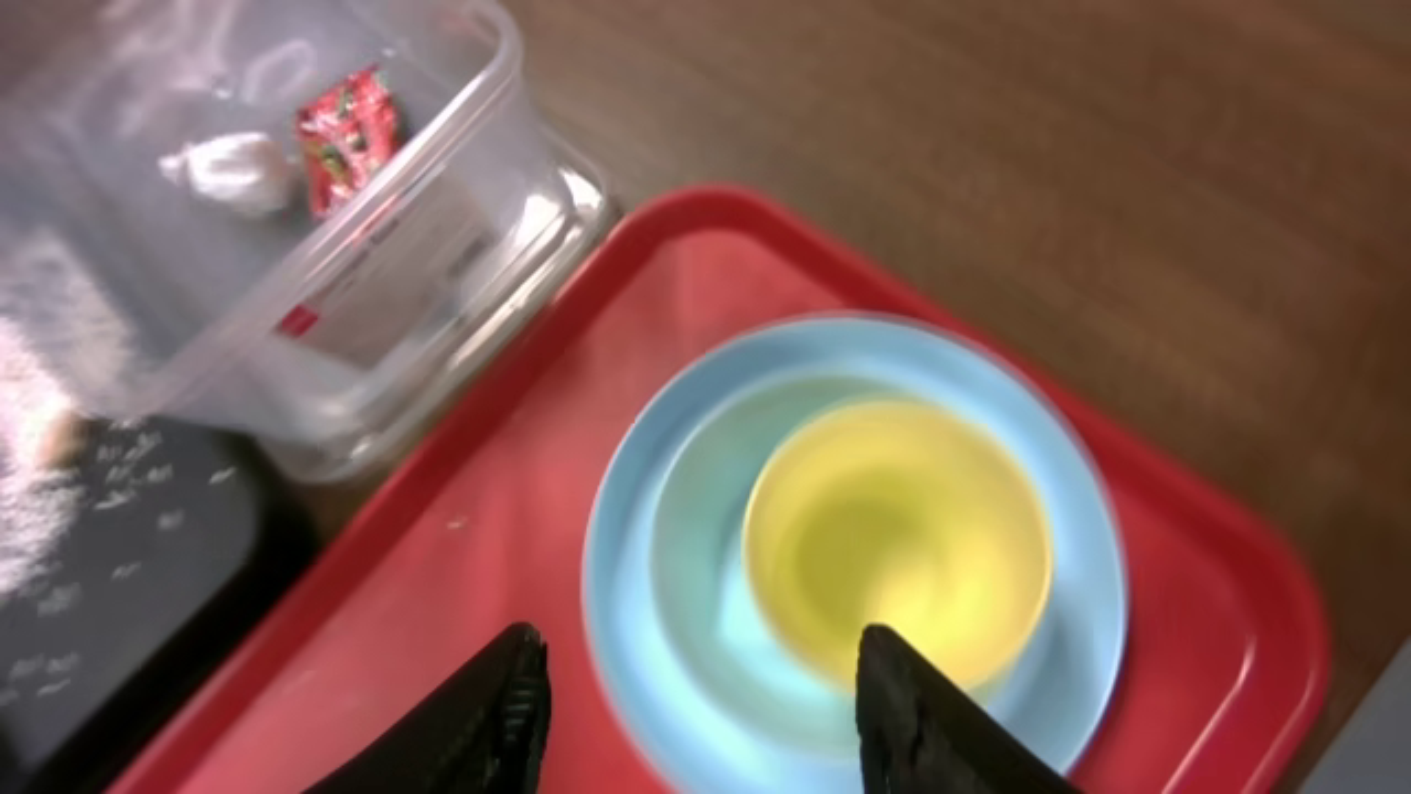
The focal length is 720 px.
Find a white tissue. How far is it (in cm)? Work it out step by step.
Location: (232, 168)
Edge pixels: (227, 135), (227, 206)
Apparent span = 206 - 135 = 71 px
Physical span ≈ 3.1 cm
Distance from the camera = focal length * physical span / apparent span = 720 * 3.1 / 71 = 31.4 cm
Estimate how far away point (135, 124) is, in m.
0.384
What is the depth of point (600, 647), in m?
0.254
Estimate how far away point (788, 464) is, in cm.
19.3
